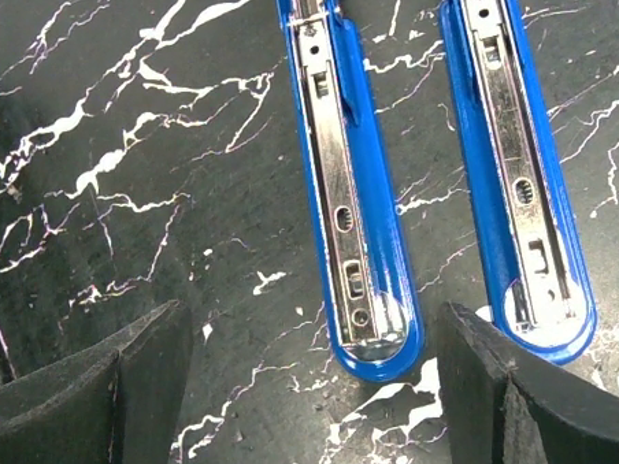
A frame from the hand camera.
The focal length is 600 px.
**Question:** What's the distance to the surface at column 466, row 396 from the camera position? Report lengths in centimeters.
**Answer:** 11.2 centimetres

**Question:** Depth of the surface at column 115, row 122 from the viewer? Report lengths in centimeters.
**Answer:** 29.4 centimetres

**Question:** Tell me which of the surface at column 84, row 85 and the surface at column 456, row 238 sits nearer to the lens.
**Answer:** The surface at column 456, row 238

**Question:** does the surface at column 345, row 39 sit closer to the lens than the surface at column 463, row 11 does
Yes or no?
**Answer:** No

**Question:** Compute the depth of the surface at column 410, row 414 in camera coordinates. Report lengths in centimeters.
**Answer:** 22.9 centimetres

